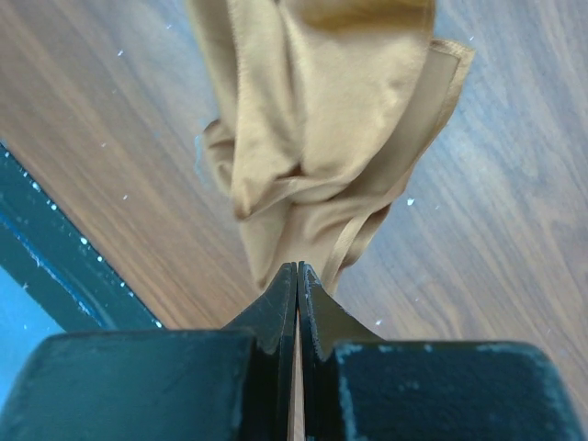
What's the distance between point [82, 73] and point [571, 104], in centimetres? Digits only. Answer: 36.5
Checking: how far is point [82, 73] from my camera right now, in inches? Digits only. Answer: 11.4
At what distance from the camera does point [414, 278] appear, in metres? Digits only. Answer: 0.312
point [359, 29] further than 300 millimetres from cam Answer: No
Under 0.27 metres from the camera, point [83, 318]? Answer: No
